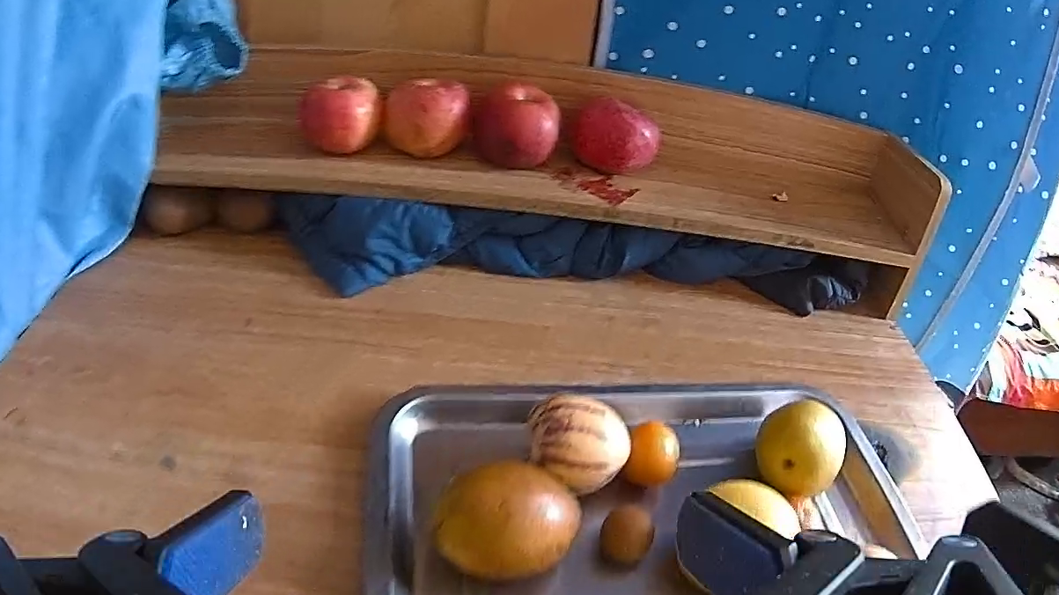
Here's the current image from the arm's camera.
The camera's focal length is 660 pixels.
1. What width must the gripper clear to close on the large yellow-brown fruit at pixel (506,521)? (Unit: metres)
Looks like 0.061 m.
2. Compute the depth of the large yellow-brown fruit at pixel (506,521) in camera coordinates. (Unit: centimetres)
That's 27.0 cm.
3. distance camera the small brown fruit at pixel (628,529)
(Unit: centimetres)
That's 30.2 cm.
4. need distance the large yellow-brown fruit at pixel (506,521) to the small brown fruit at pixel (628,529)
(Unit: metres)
Somewhere around 0.071 m.
